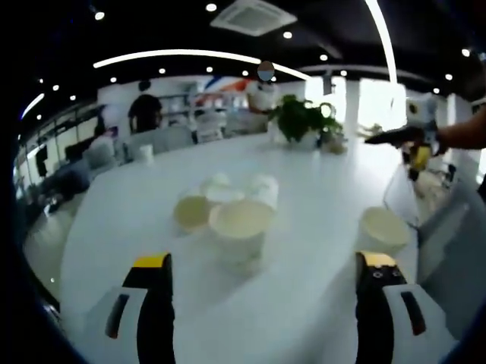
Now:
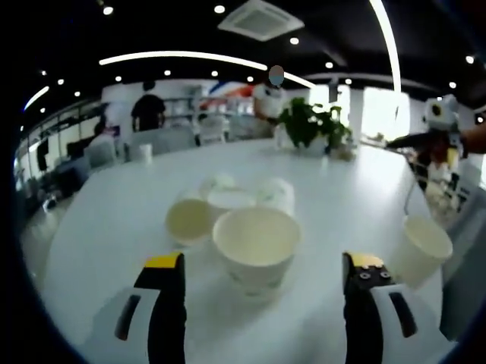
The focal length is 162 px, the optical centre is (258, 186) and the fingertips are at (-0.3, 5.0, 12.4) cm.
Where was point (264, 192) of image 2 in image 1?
[251, 188]
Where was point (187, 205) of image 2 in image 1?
[190, 201]
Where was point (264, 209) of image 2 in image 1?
[250, 202]
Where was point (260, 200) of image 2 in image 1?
[248, 194]
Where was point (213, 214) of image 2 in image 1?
[210, 208]
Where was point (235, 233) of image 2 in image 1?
[226, 222]
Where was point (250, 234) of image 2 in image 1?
[236, 221]
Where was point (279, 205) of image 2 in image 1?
[263, 199]
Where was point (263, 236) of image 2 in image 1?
[246, 222]
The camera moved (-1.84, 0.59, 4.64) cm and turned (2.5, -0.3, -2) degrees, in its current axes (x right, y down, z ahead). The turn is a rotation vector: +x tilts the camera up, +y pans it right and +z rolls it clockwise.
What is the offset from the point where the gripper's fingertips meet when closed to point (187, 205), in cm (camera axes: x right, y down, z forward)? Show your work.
Match in image 1: (190, 201)
Lens distortion: small
Corrected for the turn = (190, 201) rotated by (-2.5, 0.3, 2) degrees = (190, 206)
Shift in x = 190 - 187 = 3 px, too small to triangulate
Depth ≈ 20.4 cm
Right of the camera ≈ -9.5 cm
Down from the camera ≈ 2.7 cm
From the fingertips = (right, down, depth) - fingertips = (-9.5, 2.7, 20.4) - (-0.3, 5.0, 12.4) = (-9.2, -2.3, 8.0) cm
Between the fingers? no
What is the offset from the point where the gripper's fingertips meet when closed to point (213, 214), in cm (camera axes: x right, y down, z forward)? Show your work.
Match in image 1: (210, 208)
Lens distortion: small
Corrected for the turn = (210, 208) rotated by (-2.5, 0.3, 2) degrees = (210, 214)
Shift in x = 210 - 213 = -3 px, too small to triangulate
Depth ≈ 17.7 cm
Right of the camera ≈ -5.1 cm
Down from the camera ≈ 3.2 cm
From the fingertips = (right, down, depth) - fingertips = (-5.1, 3.2, 17.7) - (-0.3, 5.0, 12.4) = (-4.8, -1.8, 5.3) cm
Between the fingers? no
